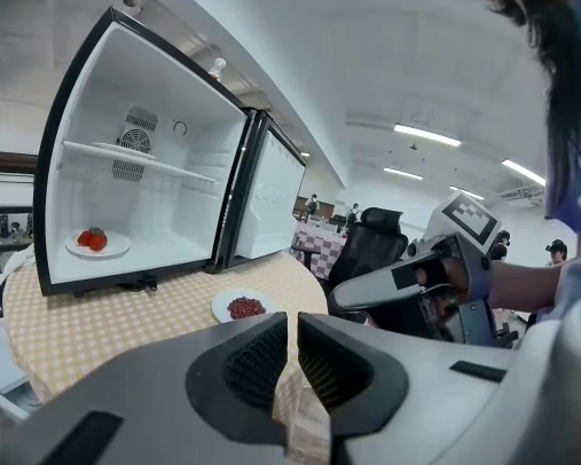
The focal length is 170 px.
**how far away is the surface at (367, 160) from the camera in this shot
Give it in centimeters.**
511.0

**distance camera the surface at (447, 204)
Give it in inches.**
5.7

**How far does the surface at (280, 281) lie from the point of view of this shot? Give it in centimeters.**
57.0

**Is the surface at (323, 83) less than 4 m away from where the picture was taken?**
yep

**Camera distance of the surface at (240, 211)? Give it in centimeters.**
46.4

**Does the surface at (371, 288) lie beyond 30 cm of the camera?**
nope

